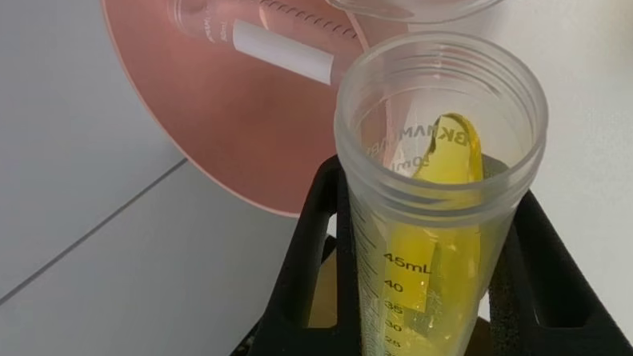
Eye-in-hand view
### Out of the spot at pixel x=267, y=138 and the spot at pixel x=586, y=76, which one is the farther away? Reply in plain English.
Depth comparison of the spot at pixel x=267, y=138 and the spot at pixel x=586, y=76: the farther is the spot at pixel x=267, y=138.

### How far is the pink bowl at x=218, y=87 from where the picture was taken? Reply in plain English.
The pink bowl at x=218, y=87 sits 29.1 centimetres from the camera.

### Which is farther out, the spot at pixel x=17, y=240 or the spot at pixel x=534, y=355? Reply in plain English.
From the camera's viewpoint, the farther of the spot at pixel x=17, y=240 and the spot at pixel x=534, y=355 is the spot at pixel x=17, y=240.

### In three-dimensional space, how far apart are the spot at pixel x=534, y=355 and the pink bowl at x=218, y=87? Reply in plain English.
The actual distance between the spot at pixel x=534, y=355 and the pink bowl at x=218, y=87 is close to 24.8 centimetres.

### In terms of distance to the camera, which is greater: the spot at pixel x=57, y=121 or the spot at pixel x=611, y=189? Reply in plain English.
Of the spot at pixel x=57, y=121 and the spot at pixel x=611, y=189, the camera is farther from the spot at pixel x=57, y=121.

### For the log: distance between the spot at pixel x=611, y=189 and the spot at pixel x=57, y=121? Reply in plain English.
The spot at pixel x=57, y=121 lies at a distance from the spot at pixel x=611, y=189 of about 31.6 centimetres.

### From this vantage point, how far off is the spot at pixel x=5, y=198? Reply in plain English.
The picture puts the spot at pixel x=5, y=198 at a depth of 32.4 centimetres.

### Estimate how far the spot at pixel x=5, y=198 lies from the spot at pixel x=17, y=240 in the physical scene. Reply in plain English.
A straight line from the spot at pixel x=17, y=240 to the spot at pixel x=5, y=198 would be 3.4 centimetres long.

